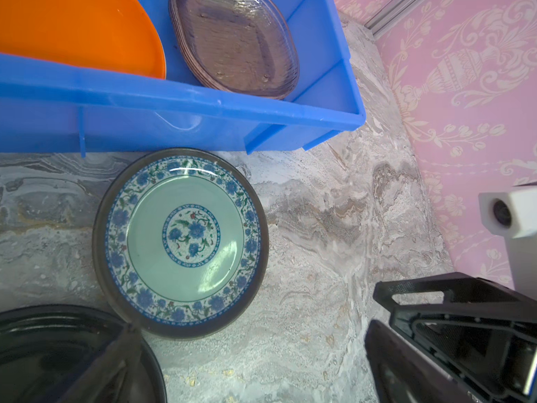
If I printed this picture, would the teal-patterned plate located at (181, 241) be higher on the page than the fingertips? Yes.
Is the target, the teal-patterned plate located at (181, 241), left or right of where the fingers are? Going by the photo, left.
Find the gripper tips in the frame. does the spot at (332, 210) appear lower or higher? The spot at (332, 210) is higher in the frame.
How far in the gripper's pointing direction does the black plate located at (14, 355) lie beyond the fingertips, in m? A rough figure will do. Around 0.02 meters to go.
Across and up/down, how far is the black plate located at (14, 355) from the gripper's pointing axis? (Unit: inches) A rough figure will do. To center the black plate located at (14, 355) on the tool axis, the gripper moves 5 inches left and 2 inches down.
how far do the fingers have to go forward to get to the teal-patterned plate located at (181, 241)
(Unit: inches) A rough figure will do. About 4 inches, forward only.
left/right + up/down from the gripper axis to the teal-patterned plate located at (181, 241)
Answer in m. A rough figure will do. It's 0.06 meters left and 0.04 meters down in the gripper's frame.
